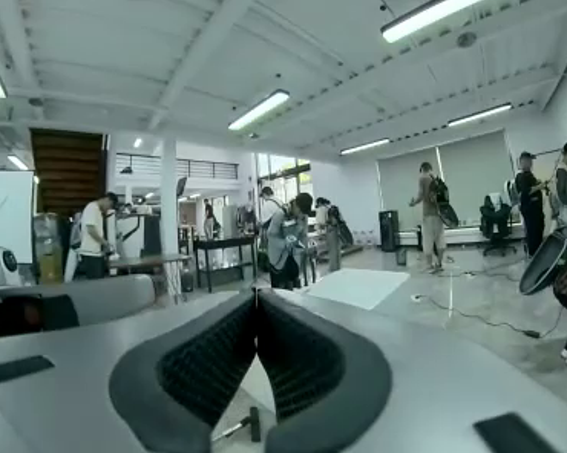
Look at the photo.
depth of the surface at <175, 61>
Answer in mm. 1945
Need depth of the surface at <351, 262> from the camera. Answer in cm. 546.4
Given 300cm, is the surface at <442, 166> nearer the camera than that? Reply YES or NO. NO
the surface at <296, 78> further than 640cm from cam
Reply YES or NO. NO
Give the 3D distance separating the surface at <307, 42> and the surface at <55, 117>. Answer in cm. 363.7
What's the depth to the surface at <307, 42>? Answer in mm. 1889
